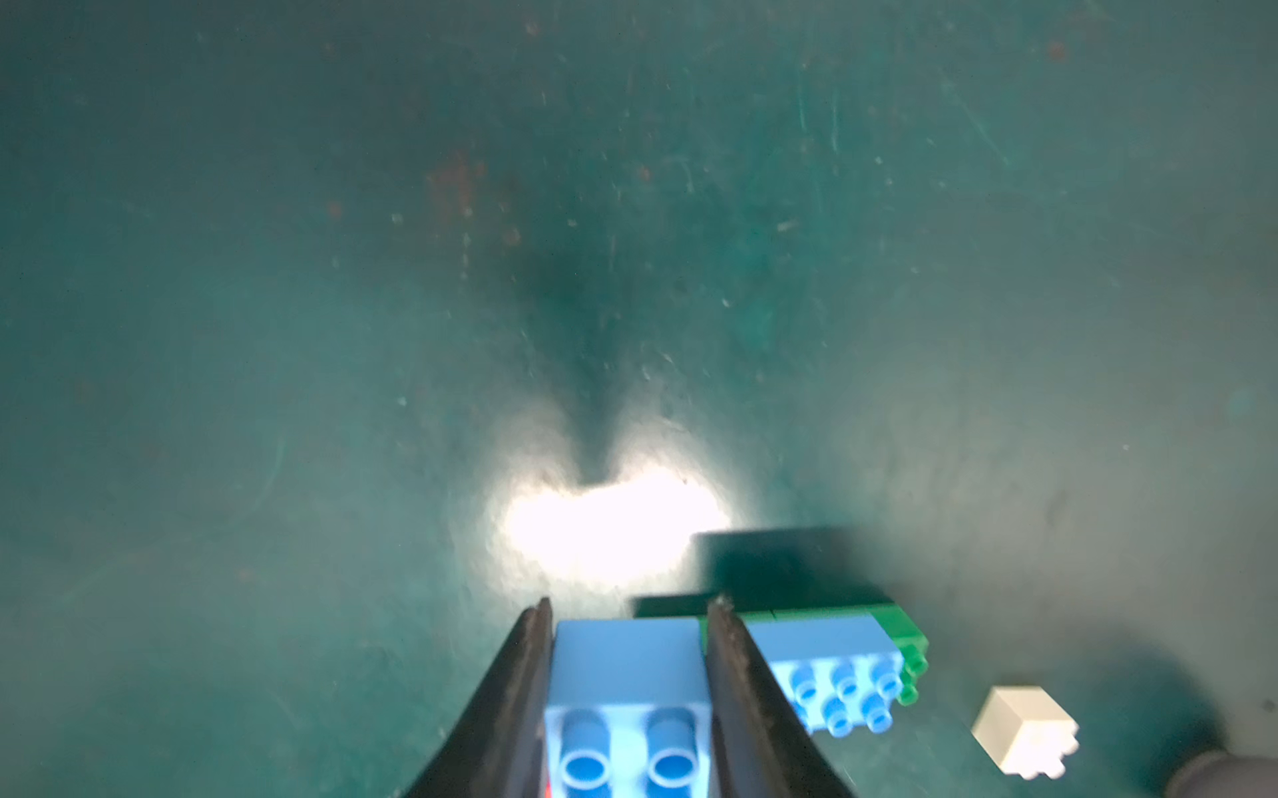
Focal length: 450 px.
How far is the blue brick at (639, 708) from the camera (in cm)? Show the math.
Real size ≈ 3.0 cm
Endpoints: (546, 708), (710, 708)
Size in the image = 710 − 546 = 164 px
Depth = focal length × real size / size in the image = 450 × 3.0 / 164 = 8.2 cm
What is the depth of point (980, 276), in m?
0.168
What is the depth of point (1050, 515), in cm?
21.0
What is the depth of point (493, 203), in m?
0.136
